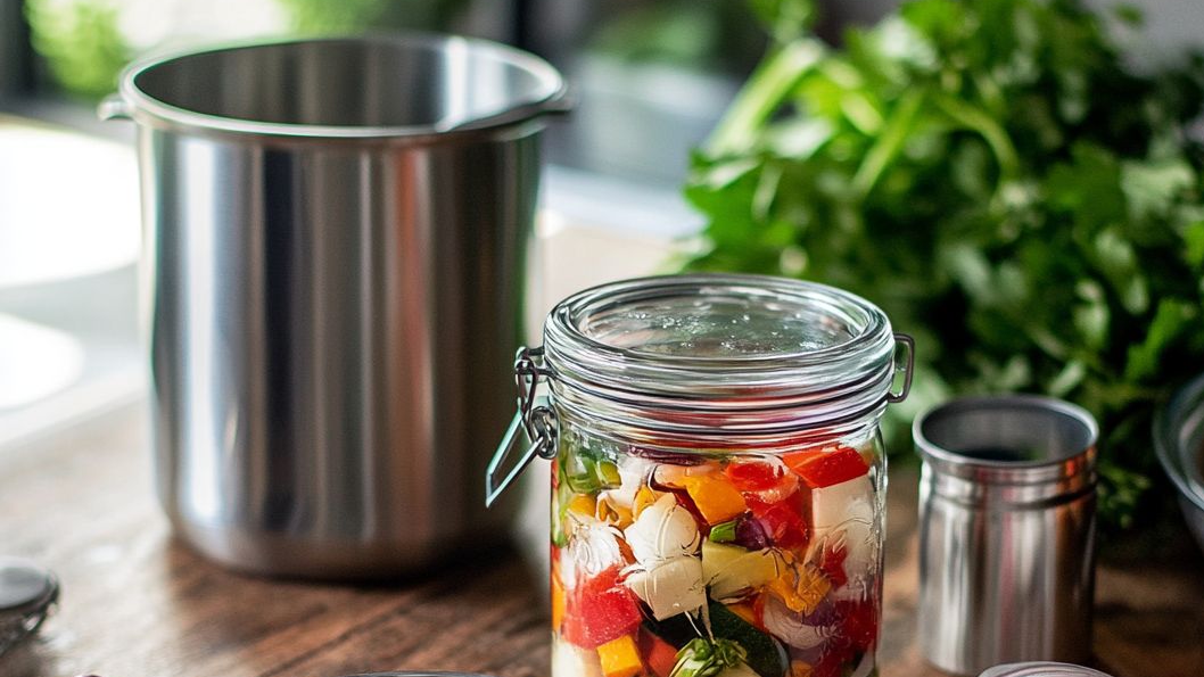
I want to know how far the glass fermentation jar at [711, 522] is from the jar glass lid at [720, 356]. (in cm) 5.0 centimeters
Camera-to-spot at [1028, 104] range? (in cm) 106.7 centimeters
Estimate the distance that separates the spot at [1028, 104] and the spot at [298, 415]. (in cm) 35.2 centimeters
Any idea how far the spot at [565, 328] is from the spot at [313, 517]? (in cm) 16.5 centimeters
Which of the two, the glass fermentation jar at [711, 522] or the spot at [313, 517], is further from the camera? the spot at [313, 517]
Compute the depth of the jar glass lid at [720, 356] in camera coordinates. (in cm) 76.3 centimeters
